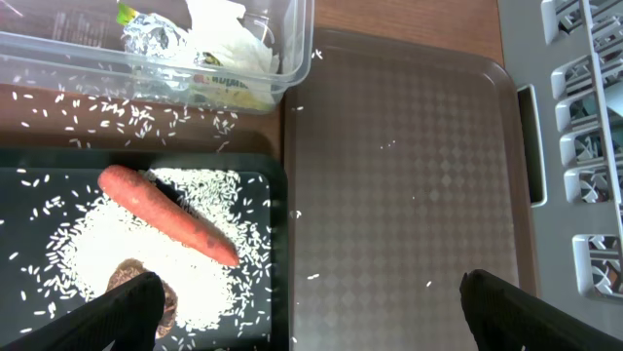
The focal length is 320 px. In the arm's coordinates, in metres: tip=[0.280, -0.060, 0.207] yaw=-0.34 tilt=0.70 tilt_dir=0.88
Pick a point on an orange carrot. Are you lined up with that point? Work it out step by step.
Orange carrot: at (137, 195)
Going straight down, the gripper lands at: (248, 254)
Gap right in the picture ~ -0.093 m
Gap up in the picture ~ 0.048 m
Picture right, in the arm's axes = (cos(yaw), sin(yaw)) = (cos(-0.34), sin(-0.34)) = (0.943, -0.333)
Picture up, in the arm's axes = (-sin(yaw), cos(yaw)) = (0.333, 0.943)
Move = gap right * picture right + gap up * picture up = -0.093 * (0.943, -0.333) + 0.048 * (0.333, 0.943) = (-0.072, 0.076) m
Goal = tip + move = (0.280, -0.060) + (-0.072, 0.076) = (0.208, 0.016) m
Distance to move = sqrt((-0.072)**2 + 0.076**2) = 0.105 m
Lined up (within 0.02 m)? 0.105 >= 0.02, so no
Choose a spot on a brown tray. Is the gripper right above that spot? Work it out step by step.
Brown tray: at (405, 162)
Going straight down, the gripper lands at: (248, 254)
Gap right in the picture ~ 0.168 m
Gap up in the picture ~ 0.100 m
Picture right, in the arm's axes = (cos(yaw), sin(yaw)) = (cos(-0.34), sin(-0.34)) = (0.943, -0.333)
Picture up, in the arm's axes = (-sin(yaw), cos(yaw)) = (0.333, 0.943)
Move = gap right * picture right + gap up * picture up = 0.168 * (0.943, -0.333) + 0.100 * (0.333, 0.943) = (0.192, 0.038) m
Goal = tip + move = (0.280, -0.060) + (0.192, 0.038) = (0.472, -0.022) m
Distance to move = sqrt(0.192**2 + 0.038**2) = 0.196 m
Lined up (within 0.02 m)? 0.196 >= 0.02, so no
